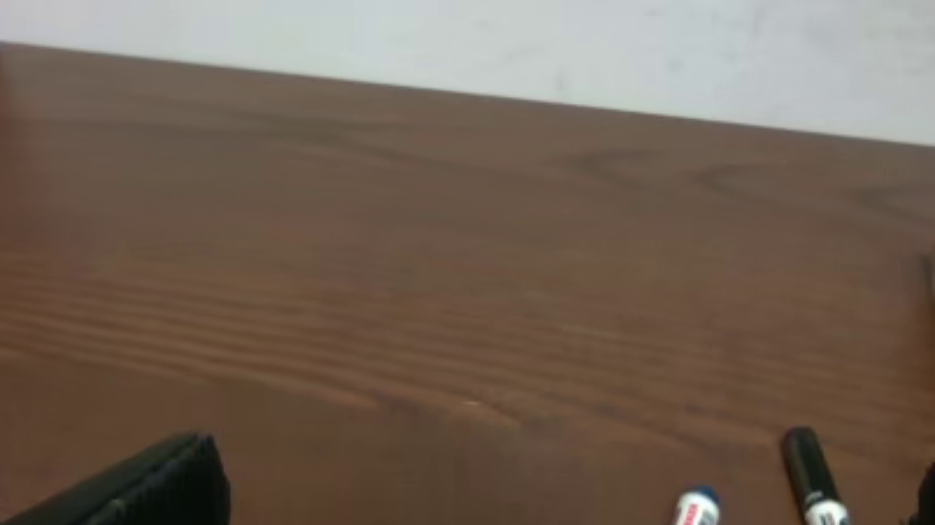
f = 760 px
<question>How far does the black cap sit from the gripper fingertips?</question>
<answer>23 cm</answer>
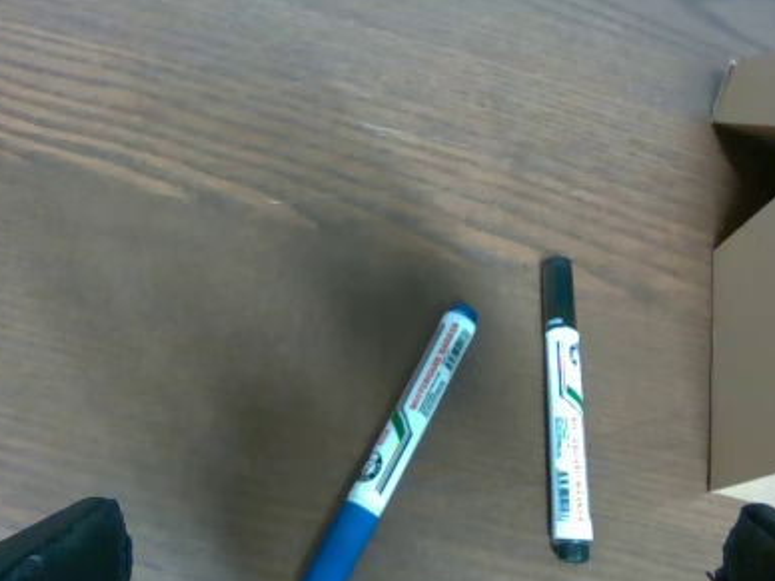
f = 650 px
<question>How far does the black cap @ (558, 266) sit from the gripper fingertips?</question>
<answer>24 cm</answer>
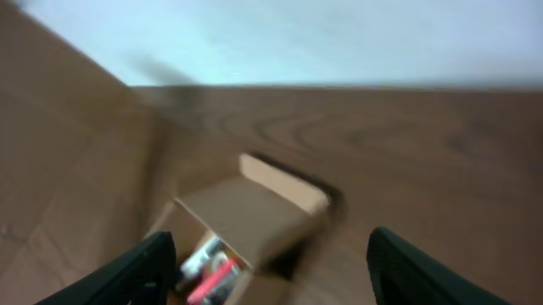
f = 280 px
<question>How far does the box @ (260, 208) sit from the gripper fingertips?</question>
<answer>34 cm</answer>
